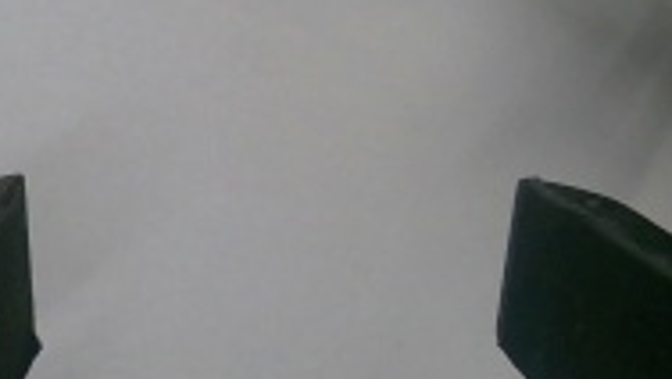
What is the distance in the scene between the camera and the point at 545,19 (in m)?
0.343

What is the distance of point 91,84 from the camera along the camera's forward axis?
19.2 centimetres

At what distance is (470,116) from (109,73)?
0.134 metres

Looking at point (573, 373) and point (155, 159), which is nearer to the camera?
point (573, 373)

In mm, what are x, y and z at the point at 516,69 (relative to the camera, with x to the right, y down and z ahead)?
(66, -45, 312)

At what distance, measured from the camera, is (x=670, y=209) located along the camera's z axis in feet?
1.080

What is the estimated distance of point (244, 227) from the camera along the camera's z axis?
7.90 inches

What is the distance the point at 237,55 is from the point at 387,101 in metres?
0.055

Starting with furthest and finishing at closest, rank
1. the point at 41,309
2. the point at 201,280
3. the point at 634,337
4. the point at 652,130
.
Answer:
1. the point at 652,130
2. the point at 201,280
3. the point at 41,309
4. the point at 634,337

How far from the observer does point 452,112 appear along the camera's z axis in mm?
276

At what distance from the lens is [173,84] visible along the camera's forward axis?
209mm

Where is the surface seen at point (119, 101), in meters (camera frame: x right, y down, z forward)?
(-0.056, -0.023, 0.195)

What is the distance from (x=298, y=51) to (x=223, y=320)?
0.097 meters

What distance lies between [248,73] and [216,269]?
0.216 ft

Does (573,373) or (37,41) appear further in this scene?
(37,41)

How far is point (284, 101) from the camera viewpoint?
23.1 centimetres

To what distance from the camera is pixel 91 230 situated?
6.83 inches

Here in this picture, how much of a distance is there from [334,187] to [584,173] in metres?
0.120

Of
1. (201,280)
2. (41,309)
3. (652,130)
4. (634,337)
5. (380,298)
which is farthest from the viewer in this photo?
(652,130)

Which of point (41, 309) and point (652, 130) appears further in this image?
point (652, 130)

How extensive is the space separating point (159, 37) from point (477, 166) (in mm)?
116

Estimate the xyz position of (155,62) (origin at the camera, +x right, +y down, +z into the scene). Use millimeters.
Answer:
(-50, -35, 208)

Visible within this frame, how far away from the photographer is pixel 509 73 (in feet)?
1.009
